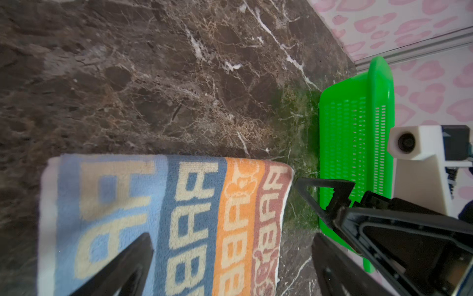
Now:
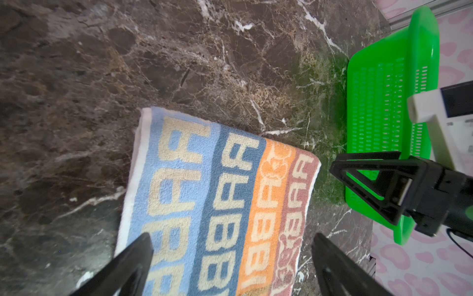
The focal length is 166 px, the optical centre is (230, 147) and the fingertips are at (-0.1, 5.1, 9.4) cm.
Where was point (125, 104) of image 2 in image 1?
[116, 138]
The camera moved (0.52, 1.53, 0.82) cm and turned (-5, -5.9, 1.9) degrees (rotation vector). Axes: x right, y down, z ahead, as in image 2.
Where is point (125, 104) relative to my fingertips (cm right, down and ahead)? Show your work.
In image 1: (116, 138)
Lens distortion: small, but non-square pixels can throw off triangulation
Depth by eye ≈ 12.4 cm
Right of the camera ≈ -7.8 cm
Down from the camera ≈ -3.0 cm
Offset = (right, down, depth) − fingertips = (-7.8, -3.0, 12.4) − (-0.1, 5.1, 9.4) = (-7.7, -8.1, 3.0) cm
Would the fingertips close on that exact spot? no
